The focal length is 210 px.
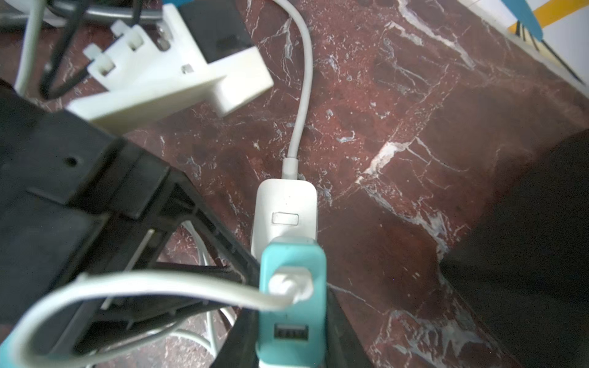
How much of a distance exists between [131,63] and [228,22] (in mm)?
48

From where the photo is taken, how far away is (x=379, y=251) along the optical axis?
14.9cm

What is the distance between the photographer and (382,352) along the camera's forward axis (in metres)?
0.14

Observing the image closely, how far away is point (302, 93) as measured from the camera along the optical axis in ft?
0.59

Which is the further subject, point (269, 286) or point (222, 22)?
point (222, 22)

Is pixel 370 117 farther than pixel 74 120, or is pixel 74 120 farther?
pixel 370 117

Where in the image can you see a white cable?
(127, 286)

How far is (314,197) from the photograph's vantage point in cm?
13.4

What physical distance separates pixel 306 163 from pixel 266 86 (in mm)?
71

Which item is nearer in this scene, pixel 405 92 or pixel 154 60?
pixel 154 60

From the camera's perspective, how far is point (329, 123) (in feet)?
0.57

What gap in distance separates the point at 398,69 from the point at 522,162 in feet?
0.38

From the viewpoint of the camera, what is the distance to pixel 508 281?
0.09 meters

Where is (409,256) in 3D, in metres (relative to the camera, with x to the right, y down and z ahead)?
(0.086, 0.050, 0.148)

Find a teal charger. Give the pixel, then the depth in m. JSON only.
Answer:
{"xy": [292, 255], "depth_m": 0.080}

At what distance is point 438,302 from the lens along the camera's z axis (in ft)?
0.46

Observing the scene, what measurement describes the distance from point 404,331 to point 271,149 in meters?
0.15

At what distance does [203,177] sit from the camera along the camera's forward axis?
0.554 feet

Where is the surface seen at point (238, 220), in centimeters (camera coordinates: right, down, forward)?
(-3.9, 2.8, 15.9)
